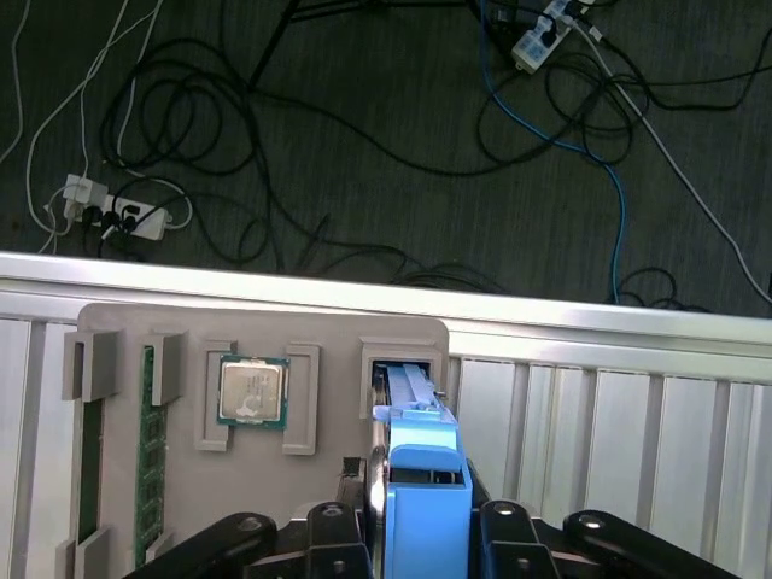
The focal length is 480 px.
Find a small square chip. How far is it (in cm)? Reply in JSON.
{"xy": [253, 382], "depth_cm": 24.6}
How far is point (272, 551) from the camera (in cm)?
10.4
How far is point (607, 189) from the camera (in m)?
1.061
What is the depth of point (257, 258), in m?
1.078
